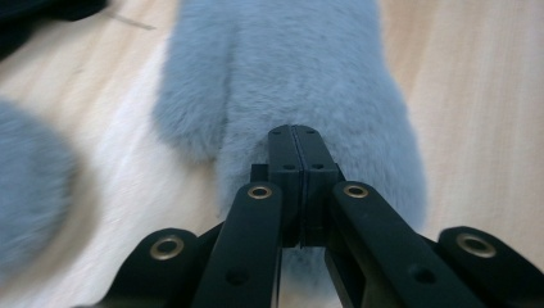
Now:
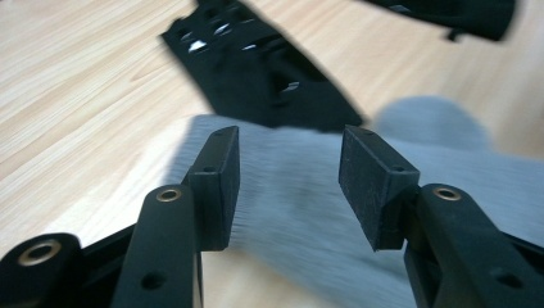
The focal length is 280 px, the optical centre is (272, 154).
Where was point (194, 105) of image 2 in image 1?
out of view
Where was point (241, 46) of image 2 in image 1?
out of view
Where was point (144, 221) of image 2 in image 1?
on the gripper
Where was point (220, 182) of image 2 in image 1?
on the gripper
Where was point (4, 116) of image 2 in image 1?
out of view
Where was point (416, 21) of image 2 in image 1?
out of view
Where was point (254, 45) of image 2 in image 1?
out of view
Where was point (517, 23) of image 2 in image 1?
out of view
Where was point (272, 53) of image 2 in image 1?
out of view
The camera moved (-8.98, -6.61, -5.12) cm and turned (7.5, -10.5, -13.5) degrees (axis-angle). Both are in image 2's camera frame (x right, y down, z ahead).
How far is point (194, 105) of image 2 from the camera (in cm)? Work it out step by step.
In image 1: out of view, so can't triangulate
Depth: about 23.2 cm
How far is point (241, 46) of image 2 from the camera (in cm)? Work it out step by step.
In image 1: out of view, so can't triangulate
Depth: about 24.3 cm
